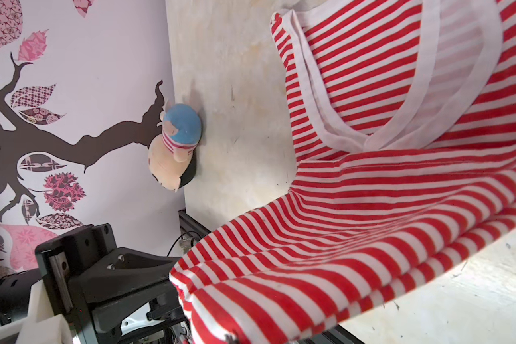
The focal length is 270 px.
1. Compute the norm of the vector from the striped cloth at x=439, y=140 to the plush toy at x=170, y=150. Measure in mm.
460
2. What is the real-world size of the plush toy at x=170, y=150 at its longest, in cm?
15.7
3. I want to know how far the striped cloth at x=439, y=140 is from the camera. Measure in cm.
18.7
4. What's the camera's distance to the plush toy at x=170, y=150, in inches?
21.2
